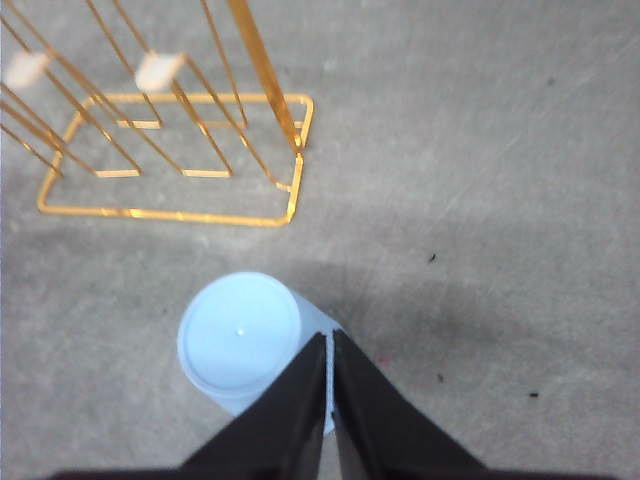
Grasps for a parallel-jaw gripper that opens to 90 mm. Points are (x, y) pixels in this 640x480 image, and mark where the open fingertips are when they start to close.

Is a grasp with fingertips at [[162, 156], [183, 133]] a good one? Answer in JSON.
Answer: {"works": false, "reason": "off_balance"}

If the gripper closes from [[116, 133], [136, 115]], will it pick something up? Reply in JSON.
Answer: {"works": true}

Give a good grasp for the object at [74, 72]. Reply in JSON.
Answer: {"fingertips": [[96, 116], [117, 94]]}

